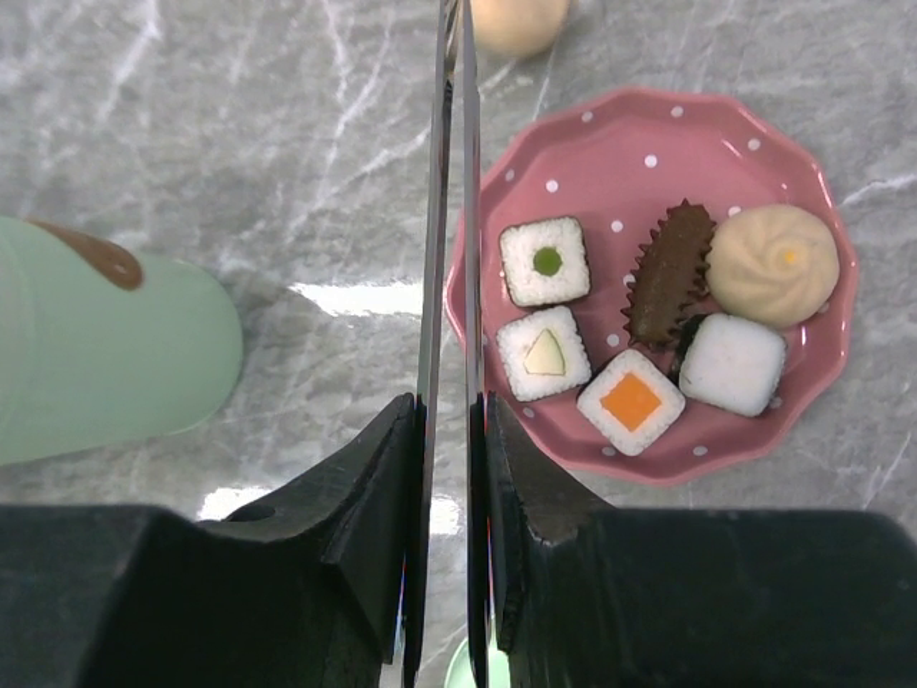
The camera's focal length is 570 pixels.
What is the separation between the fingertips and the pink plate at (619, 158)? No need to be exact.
202 millimetres
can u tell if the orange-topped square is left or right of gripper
Right
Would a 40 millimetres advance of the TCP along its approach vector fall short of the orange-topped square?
Yes
